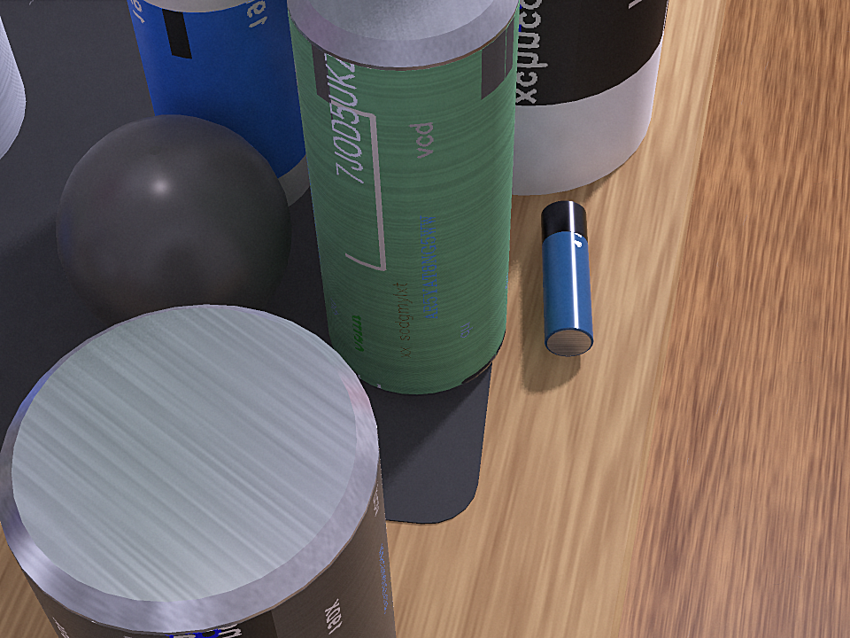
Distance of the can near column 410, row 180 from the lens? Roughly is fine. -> 33 centimeters
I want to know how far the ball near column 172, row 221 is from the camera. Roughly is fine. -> 37 centimeters
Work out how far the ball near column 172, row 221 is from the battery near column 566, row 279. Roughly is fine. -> 12 centimeters
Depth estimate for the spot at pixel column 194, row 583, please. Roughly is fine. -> 25 centimeters
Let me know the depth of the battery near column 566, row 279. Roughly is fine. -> 41 centimeters
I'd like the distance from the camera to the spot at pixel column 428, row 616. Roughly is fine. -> 36 centimeters
